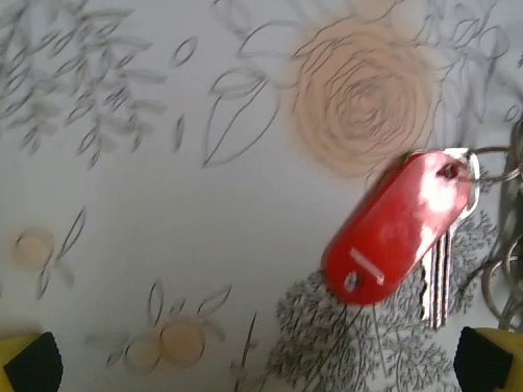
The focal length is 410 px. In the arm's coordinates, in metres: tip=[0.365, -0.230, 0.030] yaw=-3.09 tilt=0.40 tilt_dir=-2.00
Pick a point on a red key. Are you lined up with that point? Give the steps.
Red key: pixel (397, 224)
Going straight down, the gripper lands at: (247, 327)
Offset right in the picture ~ 0.041 m
Offset up in the picture ~ 0.026 m
Picture right, in the arm's axes = (cos(yaw), sin(yaw)) = (cos(-3.09), sin(-3.09)) = (-0.999, -0.052)
Picture up, in the arm's axes = (-sin(yaw), cos(yaw)) = (0.052, -0.999)
Move = offset right * picture right + offset up * picture up = 0.041 * (-0.999, -0.052) + 0.026 * (0.052, -0.999) = (-0.040, -0.028) m
Goal = tip + move = (0.365, -0.230) + (-0.040, -0.028) = (0.325, -0.258) m
Length of the move = sqrt((-0.040)**2 + (-0.028)**2) = 0.049 m
Lined up (within 0.02 m)? 0.049 >= 0.02, so no
